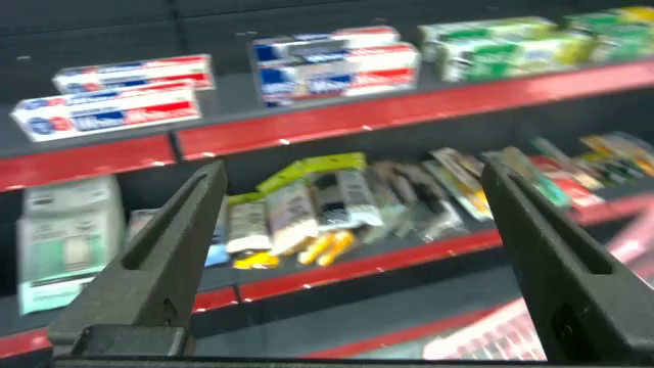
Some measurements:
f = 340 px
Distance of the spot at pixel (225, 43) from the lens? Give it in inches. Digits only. 27.1
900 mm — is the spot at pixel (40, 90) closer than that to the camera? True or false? true
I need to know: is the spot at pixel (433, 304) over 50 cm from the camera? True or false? true
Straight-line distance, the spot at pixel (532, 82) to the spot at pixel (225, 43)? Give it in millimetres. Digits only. 570
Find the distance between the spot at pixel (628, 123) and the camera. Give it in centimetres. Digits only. 109.2
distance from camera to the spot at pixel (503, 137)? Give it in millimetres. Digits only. 1038
